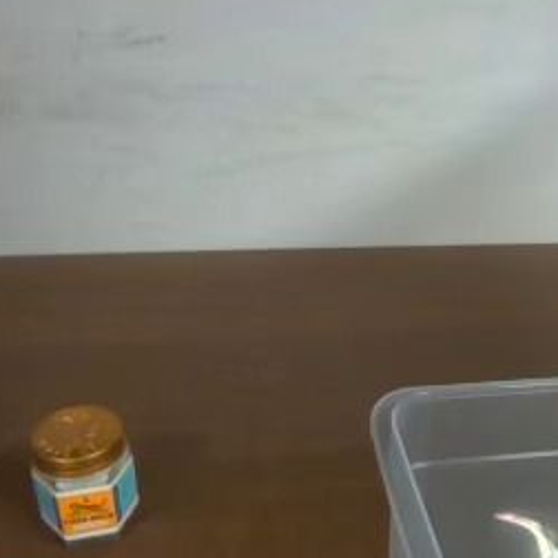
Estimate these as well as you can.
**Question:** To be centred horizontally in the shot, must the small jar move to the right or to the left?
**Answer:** Right

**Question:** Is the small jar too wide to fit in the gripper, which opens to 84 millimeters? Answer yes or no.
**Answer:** No

